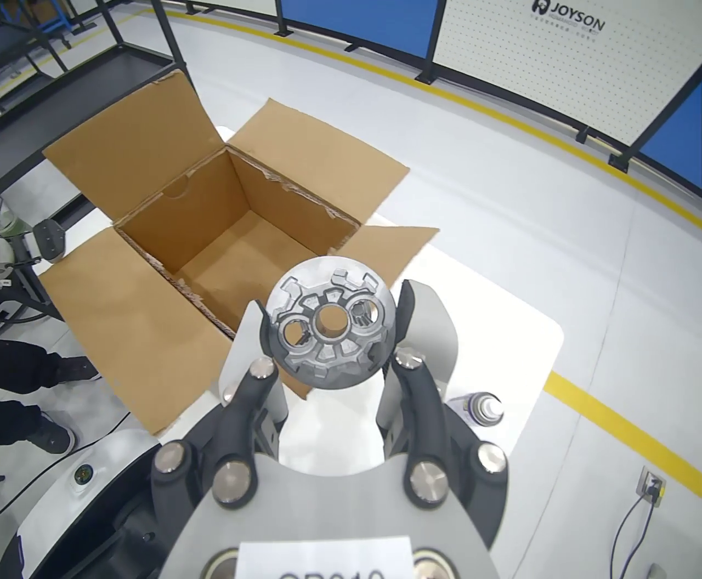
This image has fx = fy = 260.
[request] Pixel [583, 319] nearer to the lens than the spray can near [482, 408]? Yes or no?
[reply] no
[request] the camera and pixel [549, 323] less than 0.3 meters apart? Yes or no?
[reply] no
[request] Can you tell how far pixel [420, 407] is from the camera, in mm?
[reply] 70 millimeters
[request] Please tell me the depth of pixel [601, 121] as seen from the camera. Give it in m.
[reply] 1.547 meters
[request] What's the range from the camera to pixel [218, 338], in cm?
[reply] 30.8 centimeters
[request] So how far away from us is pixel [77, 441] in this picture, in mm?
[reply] 925 millimeters
